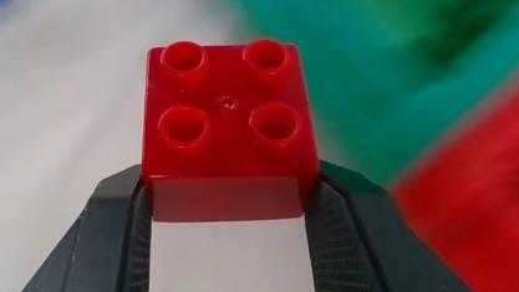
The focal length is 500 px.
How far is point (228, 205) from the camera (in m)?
0.097
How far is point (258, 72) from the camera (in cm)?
9.6
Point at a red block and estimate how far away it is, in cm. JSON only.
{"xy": [229, 148], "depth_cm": 8.9}
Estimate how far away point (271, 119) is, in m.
0.091
